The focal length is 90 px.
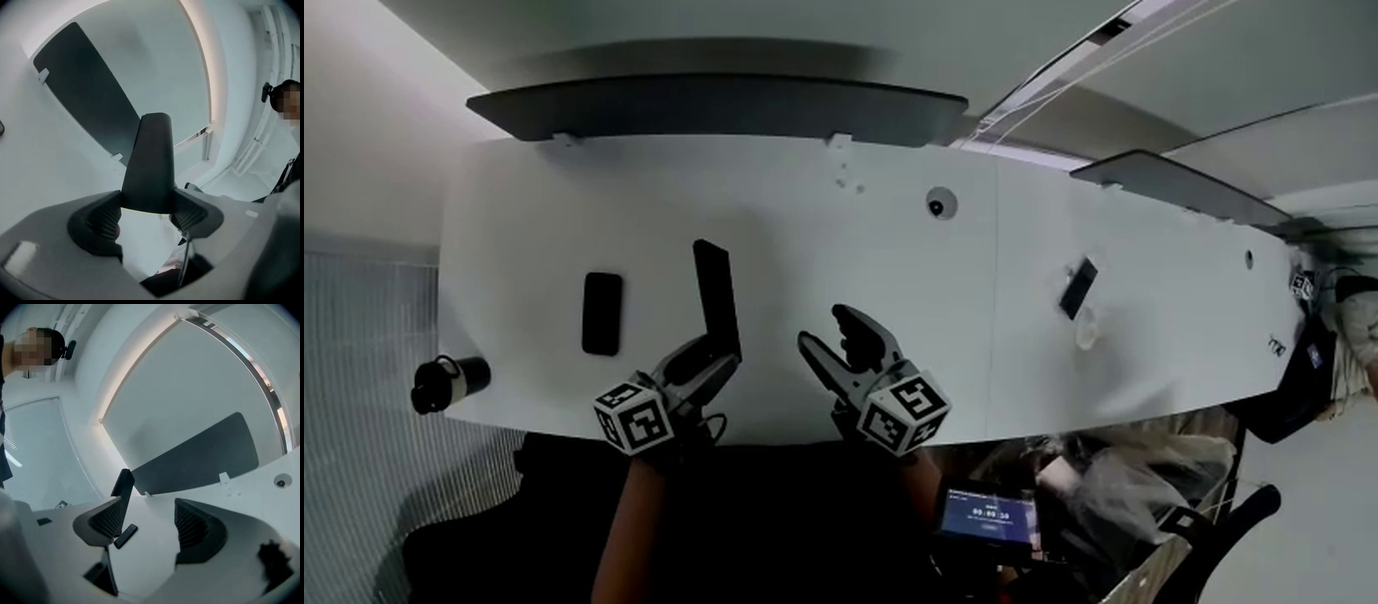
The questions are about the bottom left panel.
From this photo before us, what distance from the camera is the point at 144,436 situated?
0.69 meters

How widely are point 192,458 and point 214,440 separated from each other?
11.6 centimetres

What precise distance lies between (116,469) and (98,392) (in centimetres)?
80.1

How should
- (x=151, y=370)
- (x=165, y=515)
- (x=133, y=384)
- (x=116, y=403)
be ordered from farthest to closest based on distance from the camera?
(x=116, y=403) → (x=133, y=384) → (x=151, y=370) → (x=165, y=515)

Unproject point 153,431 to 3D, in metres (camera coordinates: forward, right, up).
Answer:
(0.631, 0.024, 0.169)

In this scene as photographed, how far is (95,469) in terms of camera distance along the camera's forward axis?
2.586 feet

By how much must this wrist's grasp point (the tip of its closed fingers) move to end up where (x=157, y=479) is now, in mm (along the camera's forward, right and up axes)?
(425, 58, -106)

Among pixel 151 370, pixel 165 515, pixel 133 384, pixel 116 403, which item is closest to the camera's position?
pixel 165 515

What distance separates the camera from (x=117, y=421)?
805 millimetres

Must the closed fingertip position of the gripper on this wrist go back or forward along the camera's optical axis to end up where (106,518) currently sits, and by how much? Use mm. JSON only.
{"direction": "back", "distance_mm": 51}

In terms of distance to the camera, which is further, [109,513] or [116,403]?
[116,403]

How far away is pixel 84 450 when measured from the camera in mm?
786

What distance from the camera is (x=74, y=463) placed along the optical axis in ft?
2.26

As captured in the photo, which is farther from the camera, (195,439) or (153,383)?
(153,383)

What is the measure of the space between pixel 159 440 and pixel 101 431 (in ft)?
2.44

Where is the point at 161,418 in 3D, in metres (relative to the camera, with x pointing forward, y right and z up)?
(0.563, 0.077, 0.232)

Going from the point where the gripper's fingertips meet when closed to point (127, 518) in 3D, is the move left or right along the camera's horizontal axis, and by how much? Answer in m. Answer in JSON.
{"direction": "left", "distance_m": 0.145}

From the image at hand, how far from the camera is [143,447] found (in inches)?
29.07

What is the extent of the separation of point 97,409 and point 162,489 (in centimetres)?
97.6

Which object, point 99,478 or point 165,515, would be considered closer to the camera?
point 165,515

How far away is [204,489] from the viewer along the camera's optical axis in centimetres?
37.7

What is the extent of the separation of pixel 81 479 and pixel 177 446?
2.827 feet

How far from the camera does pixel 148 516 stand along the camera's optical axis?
0.43 metres

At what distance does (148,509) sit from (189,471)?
0.33 metres

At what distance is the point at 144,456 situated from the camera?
0.77 m

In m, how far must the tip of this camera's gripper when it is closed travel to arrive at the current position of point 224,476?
0.38

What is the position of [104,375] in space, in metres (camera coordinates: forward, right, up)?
(0.562, -0.402, 0.692)
